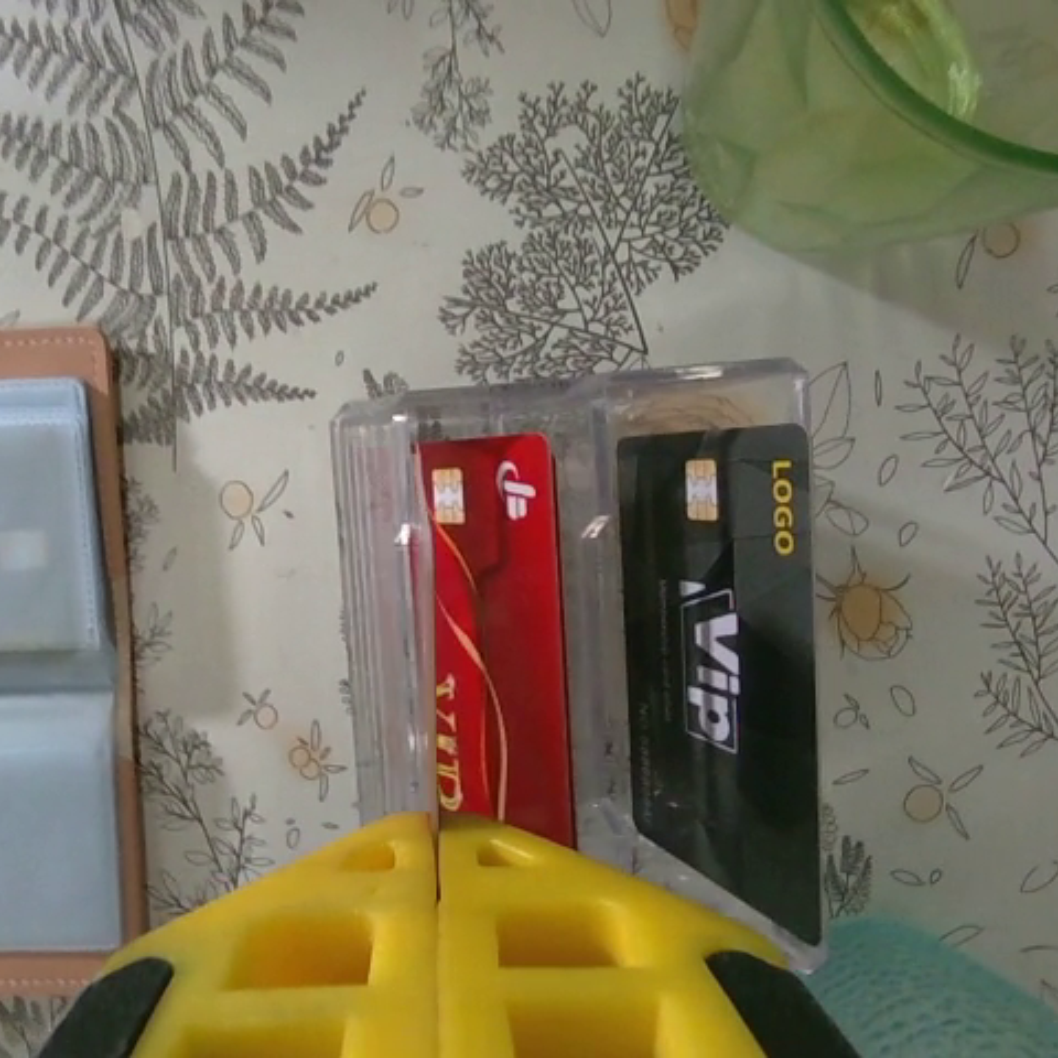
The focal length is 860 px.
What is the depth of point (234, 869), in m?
0.210
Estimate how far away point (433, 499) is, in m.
0.170
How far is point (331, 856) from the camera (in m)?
0.080
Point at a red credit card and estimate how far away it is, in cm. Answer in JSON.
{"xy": [490, 486], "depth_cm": 16.1}
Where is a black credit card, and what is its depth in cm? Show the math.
Pixel: (715, 505)
Opposite edges: (712, 432), (730, 891)
Apparent size = sqrt((730 - 712)^2 + (891 - 432)^2) = 459 px
Actual size: about 8.4 cm
Depth = focal length * actual size / apparent size = 860 * 8.4 / 459 = 15.7 cm
